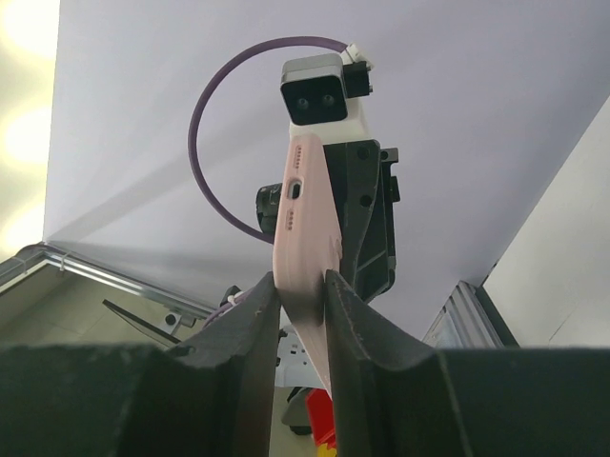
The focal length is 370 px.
Q1. the depth at the spot at pixel x=241, y=412? No need to be exact.
A1. The depth is 7 cm.

Q2. What's the distance from my viewpoint to the spot at pixel x=11, y=328? No need to be exact.
A2. I'd say 259 cm.

Q3. The spot at pixel x=465, y=420 vs the spot at pixel x=469, y=180, which is nearer the lens?
A3. The spot at pixel x=465, y=420 is closer.

Q4. How far away does the spot at pixel x=131, y=91 sit from the point where this was shot? No need to be exact.
A4. Around 70 cm.

